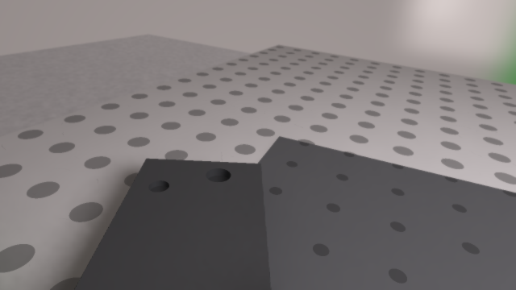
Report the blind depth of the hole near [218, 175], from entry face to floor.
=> 0.6 centimeters
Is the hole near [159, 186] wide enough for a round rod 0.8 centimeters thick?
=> yes
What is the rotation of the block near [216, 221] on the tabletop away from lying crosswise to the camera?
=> 88 deg
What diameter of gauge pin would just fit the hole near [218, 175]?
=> 1.8 centimeters
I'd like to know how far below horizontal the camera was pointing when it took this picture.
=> 28 deg
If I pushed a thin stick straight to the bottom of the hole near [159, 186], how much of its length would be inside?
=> 0.4 centimeters
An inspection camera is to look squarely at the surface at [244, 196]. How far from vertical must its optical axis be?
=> 0 deg
